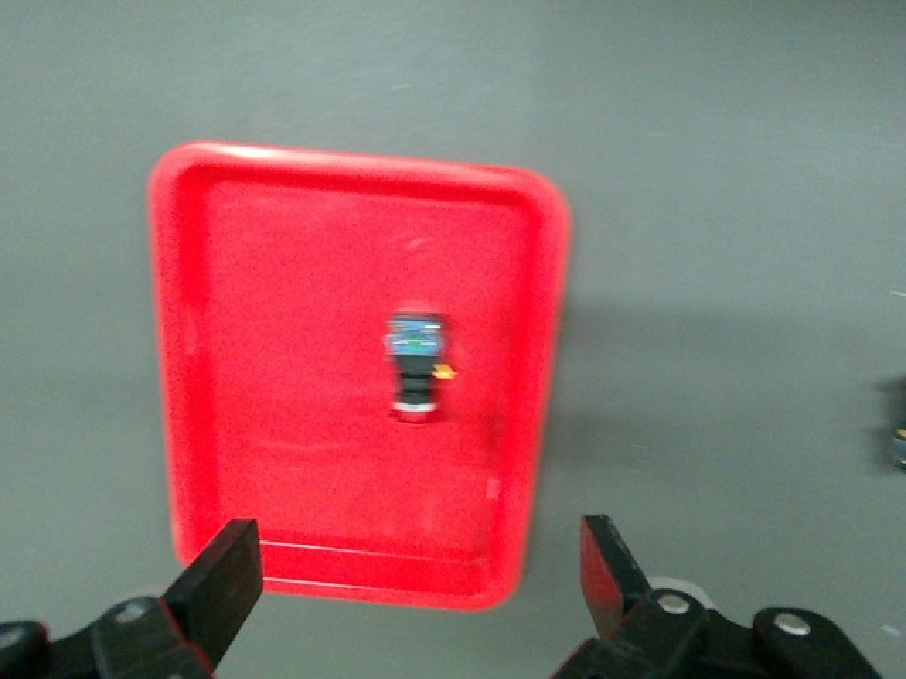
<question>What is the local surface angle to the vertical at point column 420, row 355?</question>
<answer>84°</answer>
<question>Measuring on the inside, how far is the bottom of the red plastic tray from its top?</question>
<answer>2.3 centimetres</answer>
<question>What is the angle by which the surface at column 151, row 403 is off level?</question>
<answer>0°</answer>
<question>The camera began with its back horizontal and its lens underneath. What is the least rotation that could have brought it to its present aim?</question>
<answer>16°</answer>
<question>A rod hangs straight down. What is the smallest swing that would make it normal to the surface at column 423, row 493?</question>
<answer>1°</answer>
